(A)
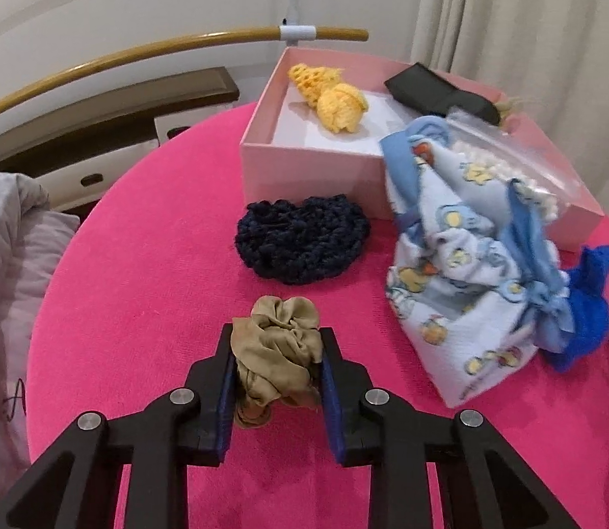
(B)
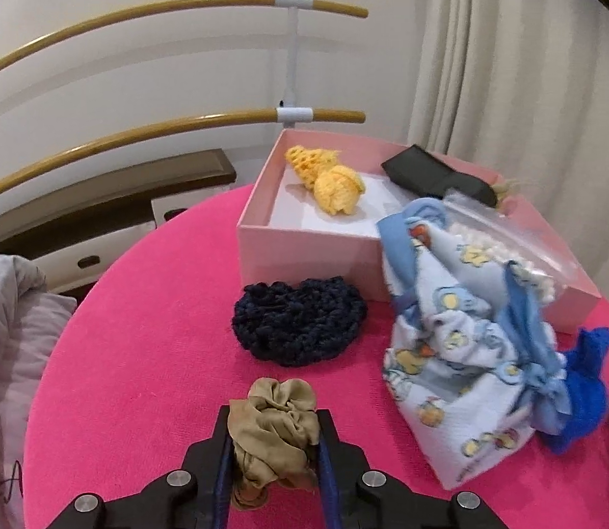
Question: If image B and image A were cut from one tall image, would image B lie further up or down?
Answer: up

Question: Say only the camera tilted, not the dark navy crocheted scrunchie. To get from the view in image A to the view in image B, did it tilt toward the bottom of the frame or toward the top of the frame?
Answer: toward the top of the frame

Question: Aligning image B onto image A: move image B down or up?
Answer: up

